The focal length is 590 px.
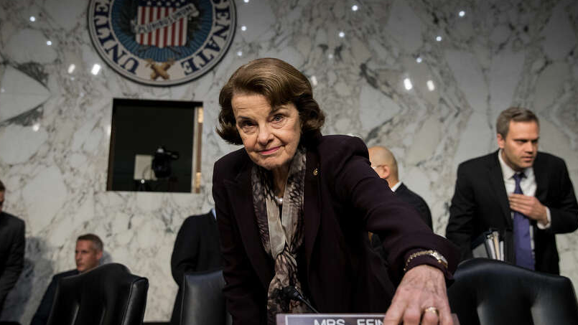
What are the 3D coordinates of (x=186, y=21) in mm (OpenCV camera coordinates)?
(-845, -1165, 4882)

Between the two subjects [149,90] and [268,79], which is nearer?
[268,79]

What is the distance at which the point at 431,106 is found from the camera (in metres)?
4.87

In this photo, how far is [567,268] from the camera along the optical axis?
15.2 feet

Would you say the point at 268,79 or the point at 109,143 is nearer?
the point at 268,79

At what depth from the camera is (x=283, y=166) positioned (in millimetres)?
1548

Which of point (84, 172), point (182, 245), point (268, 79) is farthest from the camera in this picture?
point (84, 172)

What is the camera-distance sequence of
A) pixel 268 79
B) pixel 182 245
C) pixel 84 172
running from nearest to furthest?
pixel 268 79 → pixel 182 245 → pixel 84 172

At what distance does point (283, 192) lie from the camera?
157 centimetres

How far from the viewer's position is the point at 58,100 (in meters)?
4.67

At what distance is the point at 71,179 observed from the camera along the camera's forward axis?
15.0 feet

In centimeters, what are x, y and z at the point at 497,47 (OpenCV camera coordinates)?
(178, -98, 500)

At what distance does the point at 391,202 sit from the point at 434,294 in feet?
0.97

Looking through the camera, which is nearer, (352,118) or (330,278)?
(330,278)

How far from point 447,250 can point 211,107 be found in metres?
3.87

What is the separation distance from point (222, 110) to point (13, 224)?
3.37 metres

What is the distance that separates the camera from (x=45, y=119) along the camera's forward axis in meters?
4.64

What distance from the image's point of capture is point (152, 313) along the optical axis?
4385 mm

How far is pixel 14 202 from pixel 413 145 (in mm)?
3163

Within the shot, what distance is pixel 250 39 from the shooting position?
192 inches

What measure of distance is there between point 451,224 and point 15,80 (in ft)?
11.5

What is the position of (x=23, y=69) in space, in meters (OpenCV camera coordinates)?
(-2.10, -0.74, 4.69)

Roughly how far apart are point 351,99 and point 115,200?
2038 mm
